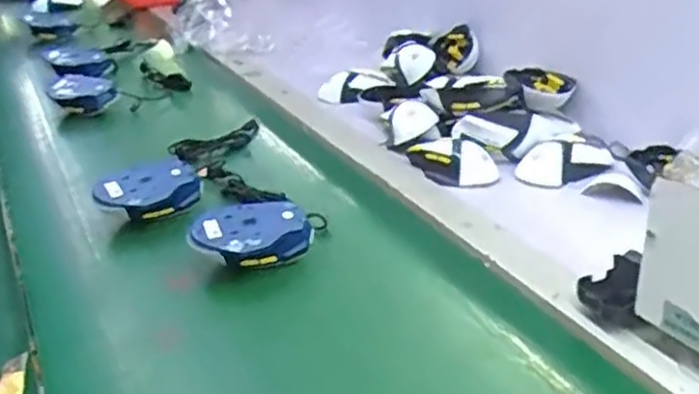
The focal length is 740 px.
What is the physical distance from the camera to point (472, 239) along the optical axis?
2.497 feet

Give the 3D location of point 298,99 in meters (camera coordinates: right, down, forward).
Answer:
(-0.084, -0.160, 1.219)

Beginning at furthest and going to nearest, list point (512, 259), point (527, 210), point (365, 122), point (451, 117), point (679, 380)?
point (365, 122), point (451, 117), point (527, 210), point (512, 259), point (679, 380)

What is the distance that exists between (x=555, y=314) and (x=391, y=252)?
0.603ft

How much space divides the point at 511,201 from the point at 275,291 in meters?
0.288

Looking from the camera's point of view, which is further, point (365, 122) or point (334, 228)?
point (365, 122)

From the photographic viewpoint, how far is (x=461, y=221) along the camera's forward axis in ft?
2.564

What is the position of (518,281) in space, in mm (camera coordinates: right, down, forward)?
(159, 79, 696)

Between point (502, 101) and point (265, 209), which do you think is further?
point (502, 101)

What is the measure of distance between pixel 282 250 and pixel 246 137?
38.6 centimetres

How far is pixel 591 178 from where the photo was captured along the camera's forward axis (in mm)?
858

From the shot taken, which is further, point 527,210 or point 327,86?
point 327,86

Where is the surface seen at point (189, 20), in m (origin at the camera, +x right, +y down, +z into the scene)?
(-0.332, -0.366, 1.535)

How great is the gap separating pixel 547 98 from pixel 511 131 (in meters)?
0.087

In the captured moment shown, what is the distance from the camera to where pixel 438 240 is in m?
0.756

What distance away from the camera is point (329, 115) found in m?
1.184

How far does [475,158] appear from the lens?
873 mm

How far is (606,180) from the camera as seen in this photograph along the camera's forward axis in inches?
33.88

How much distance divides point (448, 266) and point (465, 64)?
1.583 ft

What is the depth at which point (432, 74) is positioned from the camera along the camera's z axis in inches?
45.44

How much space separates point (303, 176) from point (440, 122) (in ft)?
0.631

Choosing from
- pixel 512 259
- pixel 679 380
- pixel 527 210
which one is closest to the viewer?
pixel 679 380

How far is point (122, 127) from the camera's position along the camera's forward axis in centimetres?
121.0
